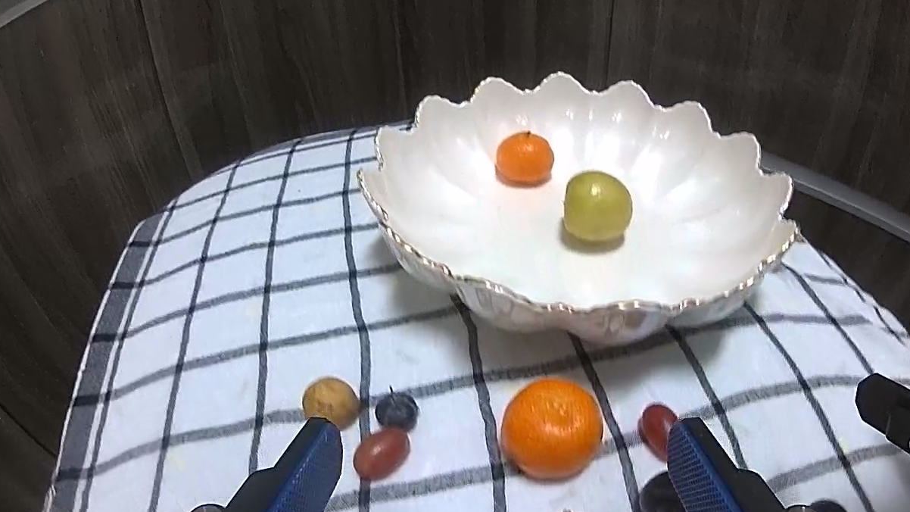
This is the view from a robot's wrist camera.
Between the white scalloped bowl and the mandarin at pixel (553,419), which is at greater depth? Tell me briefly.
Answer: The white scalloped bowl is deeper.
I'd like to know the width of the mandarin at pixel (553,419). Tell me briefly.
Answer: Just about 4.4 cm.
